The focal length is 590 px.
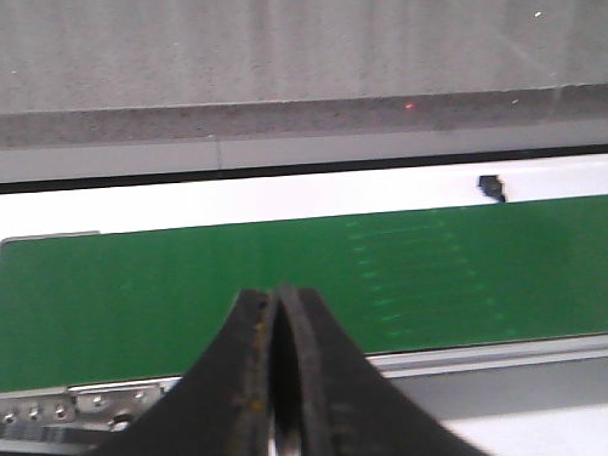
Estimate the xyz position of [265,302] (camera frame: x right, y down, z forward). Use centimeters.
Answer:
(-0.7, 1.4, 11.1)

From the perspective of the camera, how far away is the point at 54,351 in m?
0.381

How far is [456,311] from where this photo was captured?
16.27 inches

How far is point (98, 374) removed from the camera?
0.368m

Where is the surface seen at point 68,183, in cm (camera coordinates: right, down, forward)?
(-26.4, -5.0, 65.7)

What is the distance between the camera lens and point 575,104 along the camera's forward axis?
0.670 metres

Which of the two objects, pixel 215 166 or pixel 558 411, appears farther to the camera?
pixel 215 166

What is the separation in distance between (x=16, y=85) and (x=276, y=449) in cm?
65.3

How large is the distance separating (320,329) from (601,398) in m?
0.408

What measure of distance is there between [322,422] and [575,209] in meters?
0.484

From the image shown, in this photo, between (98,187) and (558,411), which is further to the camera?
(98,187)

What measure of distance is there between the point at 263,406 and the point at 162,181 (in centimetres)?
61.3

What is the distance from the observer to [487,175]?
2.175 feet

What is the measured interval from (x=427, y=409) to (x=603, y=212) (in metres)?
0.218

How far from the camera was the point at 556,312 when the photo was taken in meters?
0.411

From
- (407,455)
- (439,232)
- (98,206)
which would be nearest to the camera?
(407,455)

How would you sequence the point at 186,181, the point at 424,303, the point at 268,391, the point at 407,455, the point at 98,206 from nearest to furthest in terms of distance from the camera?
the point at 407,455 < the point at 268,391 < the point at 424,303 < the point at 98,206 < the point at 186,181

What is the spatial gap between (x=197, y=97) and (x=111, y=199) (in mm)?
145

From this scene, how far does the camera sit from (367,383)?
0.084 meters

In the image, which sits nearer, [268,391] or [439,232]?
[268,391]

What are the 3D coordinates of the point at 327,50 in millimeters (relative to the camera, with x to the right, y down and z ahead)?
(29, -223, 738)

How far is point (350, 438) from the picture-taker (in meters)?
0.070

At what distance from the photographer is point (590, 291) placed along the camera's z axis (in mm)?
425
